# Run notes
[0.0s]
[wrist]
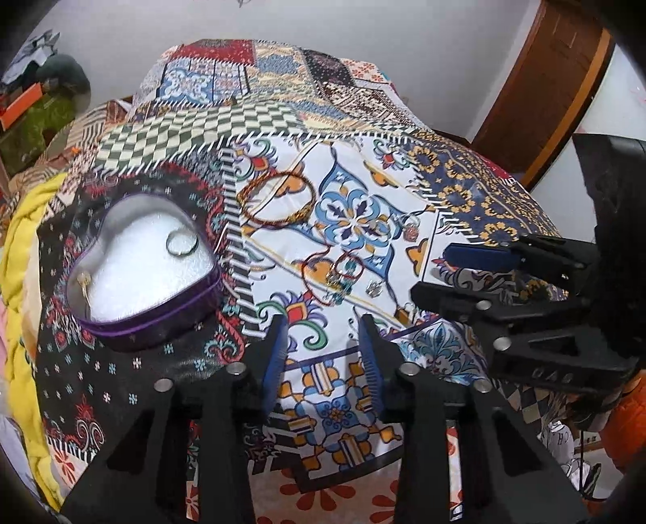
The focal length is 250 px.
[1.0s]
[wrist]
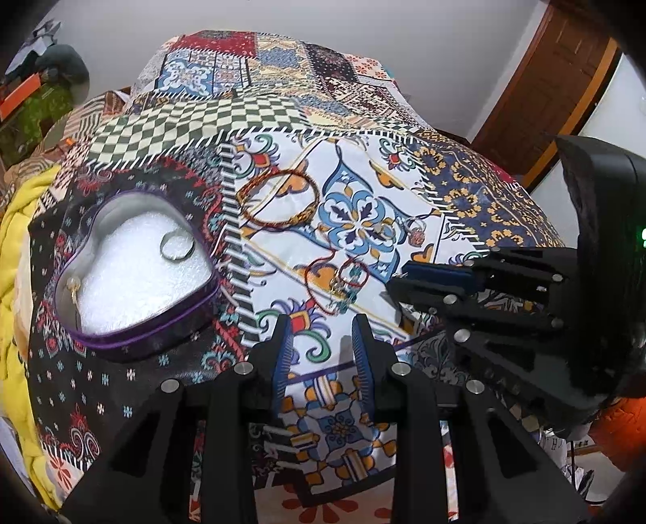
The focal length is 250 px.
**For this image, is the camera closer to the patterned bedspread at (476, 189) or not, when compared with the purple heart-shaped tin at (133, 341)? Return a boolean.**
False

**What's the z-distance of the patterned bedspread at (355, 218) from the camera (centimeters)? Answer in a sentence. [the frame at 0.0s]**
The patterned bedspread at (355, 218) lies at roughly 21.7 centimetres from the camera.

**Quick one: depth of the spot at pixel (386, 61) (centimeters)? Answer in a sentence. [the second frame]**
Relative to the camera, the spot at pixel (386, 61) sits at a depth of 119.1 centimetres.

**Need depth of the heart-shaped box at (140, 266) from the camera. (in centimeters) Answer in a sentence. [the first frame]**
The heart-shaped box at (140, 266) has a depth from the camera of 12.1 centimetres.

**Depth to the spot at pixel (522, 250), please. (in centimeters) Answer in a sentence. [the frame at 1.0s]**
Measured from the camera, the spot at pixel (522, 250) is 12.9 centimetres away.

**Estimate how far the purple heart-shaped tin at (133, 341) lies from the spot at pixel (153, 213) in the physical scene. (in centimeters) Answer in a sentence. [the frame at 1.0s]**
A straight line from the spot at pixel (153, 213) to the purple heart-shaped tin at (133, 341) would be 8.6 centimetres long.

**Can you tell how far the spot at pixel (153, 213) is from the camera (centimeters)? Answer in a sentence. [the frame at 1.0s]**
The camera is separated from the spot at pixel (153, 213) by 13.2 centimetres.

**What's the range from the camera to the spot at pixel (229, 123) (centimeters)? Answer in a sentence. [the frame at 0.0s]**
Looking through the camera, the spot at pixel (229, 123) is about 22.0 centimetres away.

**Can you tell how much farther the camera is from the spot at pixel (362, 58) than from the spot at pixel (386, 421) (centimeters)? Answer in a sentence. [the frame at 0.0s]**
The depth of the spot at pixel (362, 58) minus the depth of the spot at pixel (386, 421) comes out to 110.7 centimetres.

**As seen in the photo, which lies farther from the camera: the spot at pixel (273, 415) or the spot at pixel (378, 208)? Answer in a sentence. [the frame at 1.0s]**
Comparing the spot at pixel (273, 415) with the spot at pixel (378, 208), the object at greater depth is the spot at pixel (378, 208).

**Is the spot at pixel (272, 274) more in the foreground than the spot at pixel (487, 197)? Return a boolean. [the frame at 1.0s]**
True

